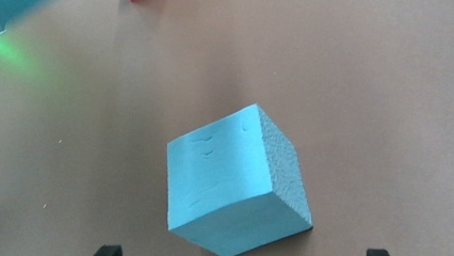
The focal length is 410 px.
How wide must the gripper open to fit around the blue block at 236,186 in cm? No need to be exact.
It's about 8 cm across.
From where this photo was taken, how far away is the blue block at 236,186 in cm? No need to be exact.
Around 21 cm.
